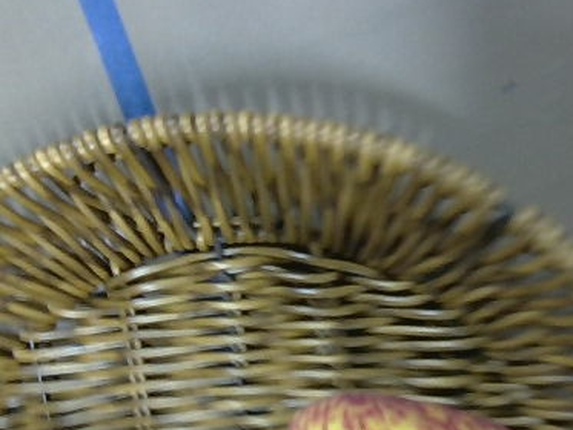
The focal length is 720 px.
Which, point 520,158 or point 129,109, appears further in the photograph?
point 129,109

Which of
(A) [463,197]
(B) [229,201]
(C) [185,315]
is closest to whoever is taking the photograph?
(A) [463,197]

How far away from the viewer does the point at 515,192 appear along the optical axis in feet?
0.689

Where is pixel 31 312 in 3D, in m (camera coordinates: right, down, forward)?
(-0.078, 0.030, 0.227)

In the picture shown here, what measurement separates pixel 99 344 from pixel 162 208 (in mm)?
54

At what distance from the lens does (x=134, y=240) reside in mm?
213

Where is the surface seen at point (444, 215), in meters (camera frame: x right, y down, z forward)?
(0.042, 0.000, 0.188)

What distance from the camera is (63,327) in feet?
0.768

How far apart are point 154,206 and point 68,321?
5.3 centimetres

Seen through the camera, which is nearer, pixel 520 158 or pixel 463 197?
pixel 463 197

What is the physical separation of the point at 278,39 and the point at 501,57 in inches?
2.57

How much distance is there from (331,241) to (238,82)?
0.184ft

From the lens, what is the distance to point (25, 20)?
9.18 inches

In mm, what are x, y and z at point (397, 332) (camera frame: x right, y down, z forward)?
(34, 36, 217)

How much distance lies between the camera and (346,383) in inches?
8.70

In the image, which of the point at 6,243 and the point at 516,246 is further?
the point at 6,243

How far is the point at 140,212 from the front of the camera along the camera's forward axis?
8.17 inches

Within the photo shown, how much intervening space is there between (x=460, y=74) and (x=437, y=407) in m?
0.112

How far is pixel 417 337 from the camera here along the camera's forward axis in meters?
0.216

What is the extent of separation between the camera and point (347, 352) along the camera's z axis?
0.222 meters

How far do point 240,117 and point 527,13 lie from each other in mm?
90

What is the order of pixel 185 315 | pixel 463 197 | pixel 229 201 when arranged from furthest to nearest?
pixel 185 315, pixel 229 201, pixel 463 197

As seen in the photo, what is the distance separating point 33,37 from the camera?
0.766ft
